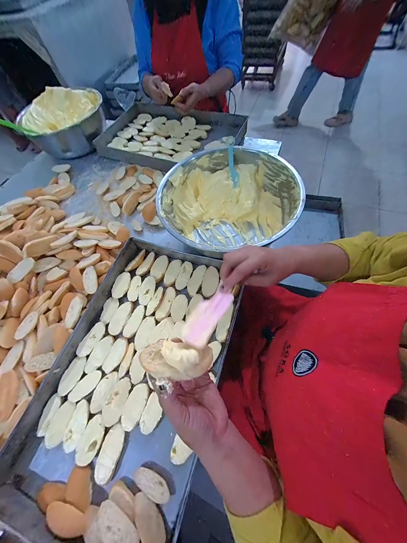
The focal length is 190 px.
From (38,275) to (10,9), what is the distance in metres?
2.229

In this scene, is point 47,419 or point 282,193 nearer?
point 47,419

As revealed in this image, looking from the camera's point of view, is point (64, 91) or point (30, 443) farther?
point (64, 91)

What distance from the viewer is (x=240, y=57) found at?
0.826 meters

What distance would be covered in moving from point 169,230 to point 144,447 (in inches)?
18.99

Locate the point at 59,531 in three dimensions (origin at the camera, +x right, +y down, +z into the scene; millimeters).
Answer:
(-247, 448, 329)

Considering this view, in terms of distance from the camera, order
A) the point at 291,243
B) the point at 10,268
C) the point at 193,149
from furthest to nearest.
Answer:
the point at 291,243 > the point at 193,149 > the point at 10,268

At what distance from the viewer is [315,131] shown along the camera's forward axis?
201.0cm

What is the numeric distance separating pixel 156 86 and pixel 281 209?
2.338ft

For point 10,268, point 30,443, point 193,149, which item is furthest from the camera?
point 193,149

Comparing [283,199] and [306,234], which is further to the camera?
[306,234]

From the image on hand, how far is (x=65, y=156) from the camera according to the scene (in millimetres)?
883

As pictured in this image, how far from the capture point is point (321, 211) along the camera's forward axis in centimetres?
115.4

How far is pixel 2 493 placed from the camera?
0.369 metres

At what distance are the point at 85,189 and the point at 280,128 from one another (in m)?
2.144

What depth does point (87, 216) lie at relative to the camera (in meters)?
0.716

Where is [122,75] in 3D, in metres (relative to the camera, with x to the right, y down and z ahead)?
(-0.713, -1.721, 1.682)

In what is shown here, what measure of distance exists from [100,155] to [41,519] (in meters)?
1.123

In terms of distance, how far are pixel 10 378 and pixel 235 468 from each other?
538 millimetres

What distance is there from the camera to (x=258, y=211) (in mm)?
613

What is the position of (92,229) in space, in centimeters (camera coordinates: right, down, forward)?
(-37.8, -14.3, 65.3)

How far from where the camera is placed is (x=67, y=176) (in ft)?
2.784

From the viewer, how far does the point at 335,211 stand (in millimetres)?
1139
